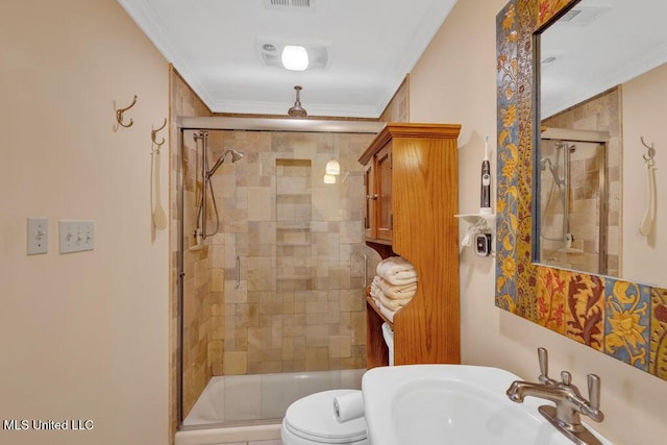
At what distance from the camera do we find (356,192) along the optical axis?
2.60 meters

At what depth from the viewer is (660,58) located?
1.95ft

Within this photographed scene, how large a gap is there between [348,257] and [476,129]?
1.58 metres

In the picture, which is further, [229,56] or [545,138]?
[229,56]

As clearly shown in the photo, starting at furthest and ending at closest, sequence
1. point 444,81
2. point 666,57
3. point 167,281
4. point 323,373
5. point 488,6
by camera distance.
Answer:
point 323,373
point 167,281
point 444,81
point 488,6
point 666,57

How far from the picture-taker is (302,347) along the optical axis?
255cm

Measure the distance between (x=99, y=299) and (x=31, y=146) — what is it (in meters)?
0.63

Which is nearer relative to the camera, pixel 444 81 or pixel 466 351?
pixel 466 351

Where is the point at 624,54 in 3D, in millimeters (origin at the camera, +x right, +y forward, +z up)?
(600, 657, 346)

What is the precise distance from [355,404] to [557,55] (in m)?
1.25

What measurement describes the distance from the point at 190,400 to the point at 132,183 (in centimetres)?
154

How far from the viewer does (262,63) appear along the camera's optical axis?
82.9 inches

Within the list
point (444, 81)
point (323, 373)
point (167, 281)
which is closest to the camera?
point (444, 81)

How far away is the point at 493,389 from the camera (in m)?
0.90

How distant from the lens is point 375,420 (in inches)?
29.1

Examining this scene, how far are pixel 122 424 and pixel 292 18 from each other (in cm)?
213

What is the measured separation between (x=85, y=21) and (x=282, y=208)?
1.57 meters

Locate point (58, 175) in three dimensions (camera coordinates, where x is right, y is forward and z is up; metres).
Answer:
(-0.93, 1.08, 0.16)

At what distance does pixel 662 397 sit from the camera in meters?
0.62

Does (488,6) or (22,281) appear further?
(488,6)

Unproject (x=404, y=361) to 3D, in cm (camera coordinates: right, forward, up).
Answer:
(29, 129, -56)

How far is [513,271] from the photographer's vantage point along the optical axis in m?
1.00

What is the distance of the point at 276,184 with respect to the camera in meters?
2.52
